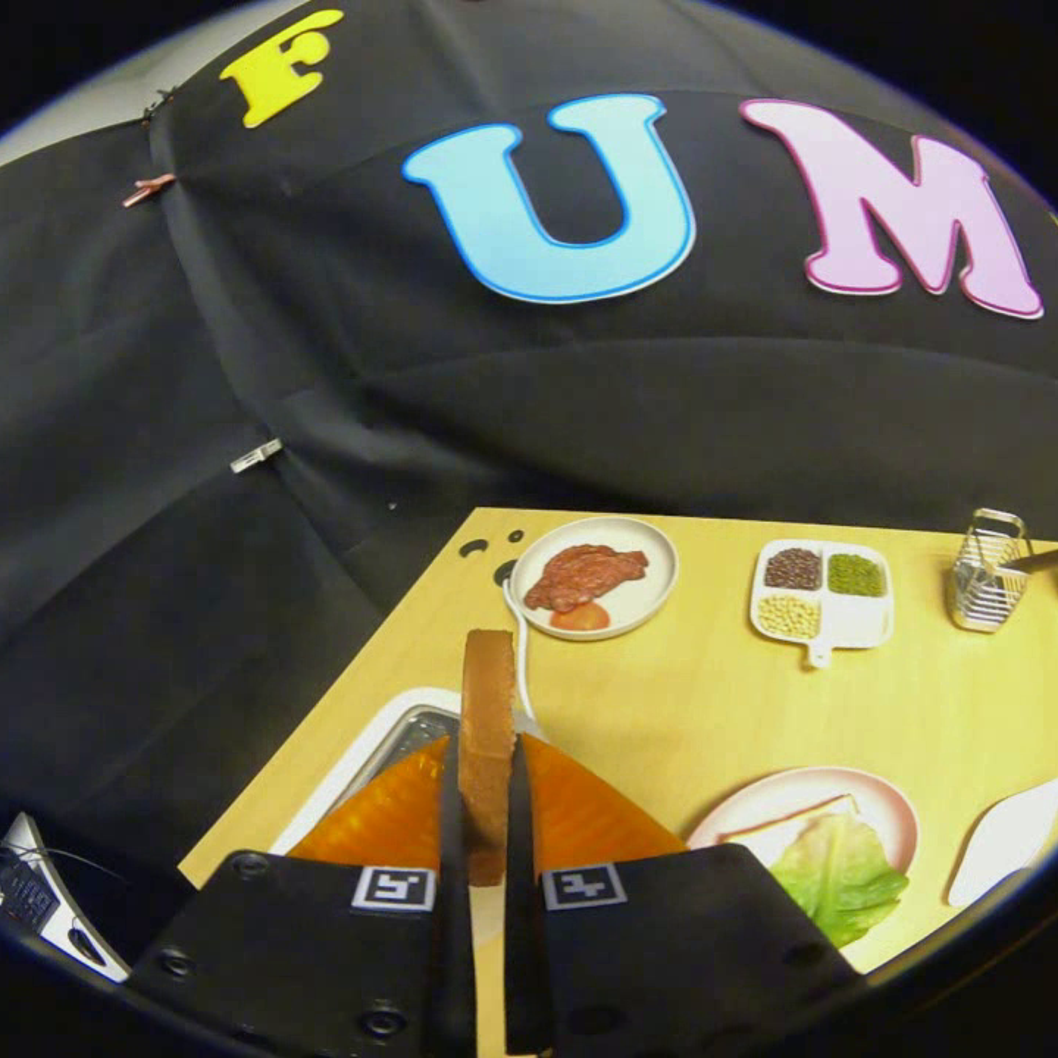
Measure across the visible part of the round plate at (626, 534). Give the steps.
True size: about 21.4 cm
Opposite edges: (509, 590), (678, 566)
Size in the image = sqrt((678 - 509)^2 + (590 - 566)^2) = 171 px
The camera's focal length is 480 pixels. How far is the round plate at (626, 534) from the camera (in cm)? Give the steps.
Depth = focal length * true size / size in the image = 480 * 21.4 / 171 = 60.1 cm
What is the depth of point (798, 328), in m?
0.421
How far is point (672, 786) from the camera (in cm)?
34.6
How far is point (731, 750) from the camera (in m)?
0.355
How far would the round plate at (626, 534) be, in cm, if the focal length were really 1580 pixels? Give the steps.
Depth = focal length * true size / size in the image = 1580 * 21.4 / 171 = 197.7 cm
